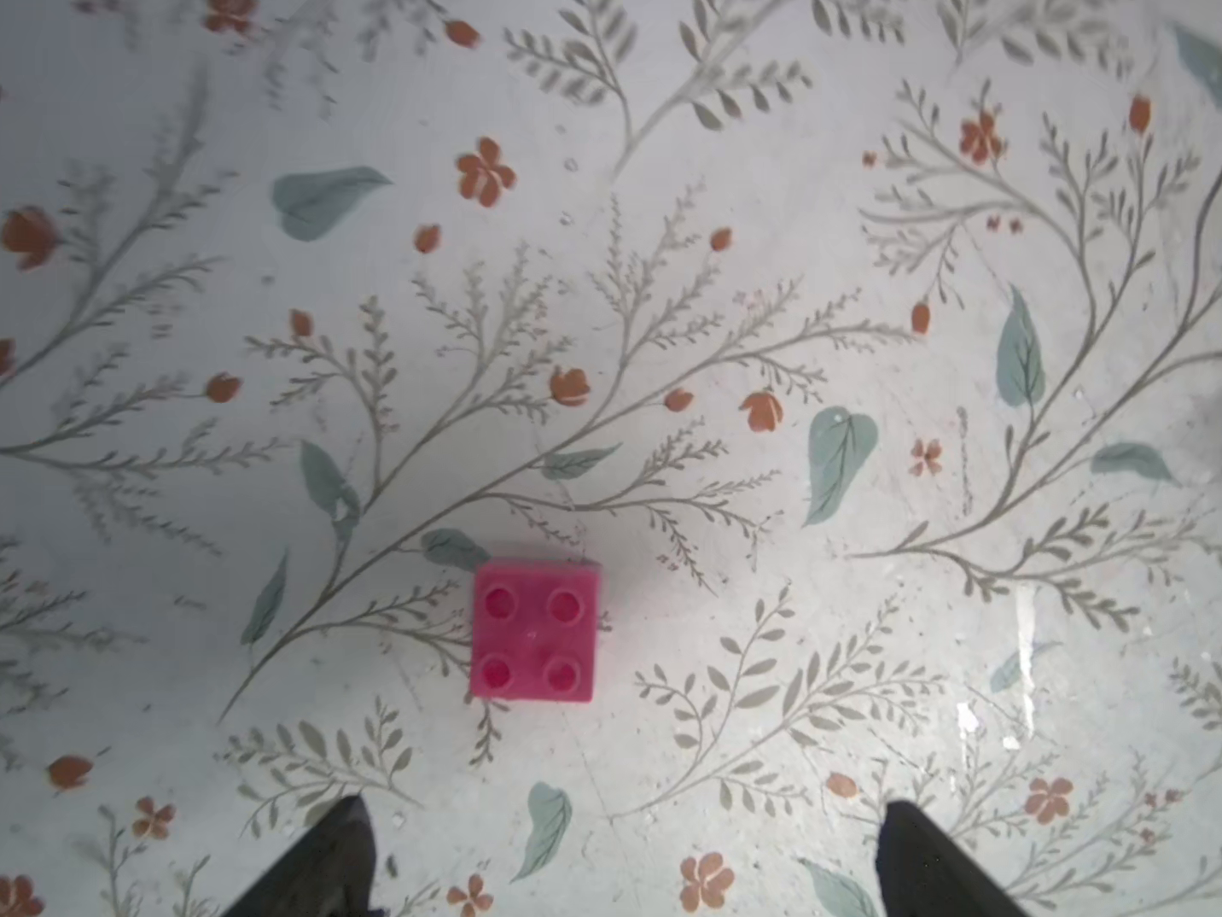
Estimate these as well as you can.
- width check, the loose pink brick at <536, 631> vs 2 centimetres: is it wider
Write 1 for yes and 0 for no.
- 1
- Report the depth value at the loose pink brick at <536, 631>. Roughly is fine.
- About 15 centimetres from the camera.
